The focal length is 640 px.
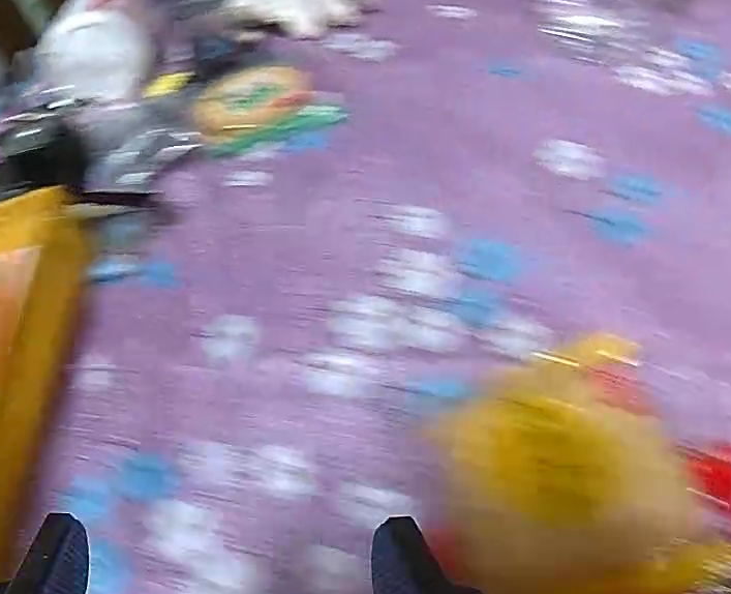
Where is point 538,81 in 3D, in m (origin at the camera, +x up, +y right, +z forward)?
(0.125, 0.104, 0.348)

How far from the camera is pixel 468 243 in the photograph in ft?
0.91

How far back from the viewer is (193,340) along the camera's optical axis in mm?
274

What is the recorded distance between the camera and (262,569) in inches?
7.79

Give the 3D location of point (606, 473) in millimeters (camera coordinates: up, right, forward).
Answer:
(-46, 69, 165)

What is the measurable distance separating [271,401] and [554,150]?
186mm

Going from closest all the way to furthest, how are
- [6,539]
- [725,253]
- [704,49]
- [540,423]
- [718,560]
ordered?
1. [718,560]
2. [540,423]
3. [6,539]
4. [725,253]
5. [704,49]

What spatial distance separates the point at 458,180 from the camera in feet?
1.00

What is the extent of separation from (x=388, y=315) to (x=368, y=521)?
0.09 metres

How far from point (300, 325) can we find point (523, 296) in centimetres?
9.3

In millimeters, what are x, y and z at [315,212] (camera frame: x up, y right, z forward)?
(41, -24, 312)

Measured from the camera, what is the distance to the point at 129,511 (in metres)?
0.22

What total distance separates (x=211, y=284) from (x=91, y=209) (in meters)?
0.11

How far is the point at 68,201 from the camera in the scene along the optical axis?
311 mm

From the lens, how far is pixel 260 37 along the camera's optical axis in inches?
18.15

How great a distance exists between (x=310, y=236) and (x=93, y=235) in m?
0.14

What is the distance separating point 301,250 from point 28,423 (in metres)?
0.15

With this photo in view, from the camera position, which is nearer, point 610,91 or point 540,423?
point 540,423

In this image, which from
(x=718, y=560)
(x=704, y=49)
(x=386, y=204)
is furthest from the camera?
(x=704, y=49)

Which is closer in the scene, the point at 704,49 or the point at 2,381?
the point at 2,381

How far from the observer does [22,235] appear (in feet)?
1.07

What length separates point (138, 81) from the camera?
18.02 inches

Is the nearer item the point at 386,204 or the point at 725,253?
the point at 725,253
